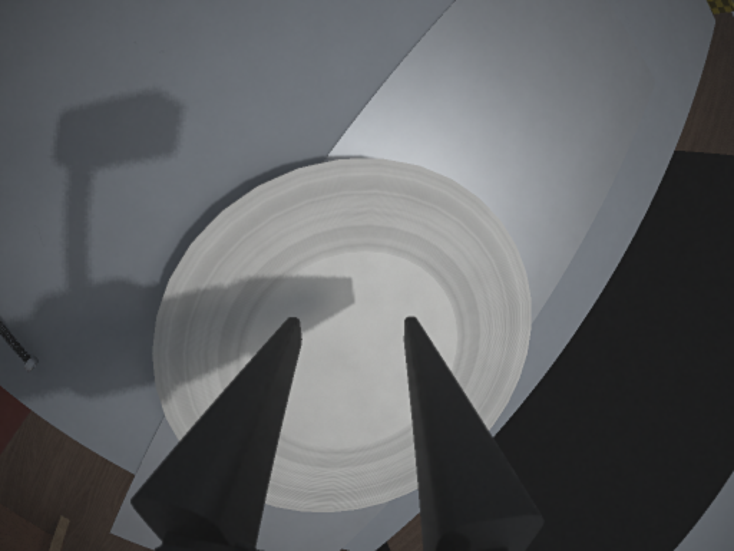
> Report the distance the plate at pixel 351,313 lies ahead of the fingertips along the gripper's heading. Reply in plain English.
The plate lies ahead of the gripper tips, along the gripper axis, by 5 cm.
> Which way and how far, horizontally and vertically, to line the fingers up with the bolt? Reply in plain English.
The sideways and vertical offset from the gripper's axis to the bolt is 23 cm to the left and 1 cm down.
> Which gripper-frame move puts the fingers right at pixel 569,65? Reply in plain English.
The fingertips will meet pixel 569,65 after a gripper-frame move of 18 cm to the right, 16 cm up and 14 cm forward.
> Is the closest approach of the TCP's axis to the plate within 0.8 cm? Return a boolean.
false
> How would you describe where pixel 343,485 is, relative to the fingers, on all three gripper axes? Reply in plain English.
For the tool tip to get to pixel 343,485, move it 1 cm to the left, 16 cm down and 1 cm forward.
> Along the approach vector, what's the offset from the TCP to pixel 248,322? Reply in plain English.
Depth-wise, along the approach, pixel 248,322 lies in front of the fingers by 3 cm.
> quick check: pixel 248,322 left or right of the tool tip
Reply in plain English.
To bring the tool in line with pixel 248,322, nudge it left.
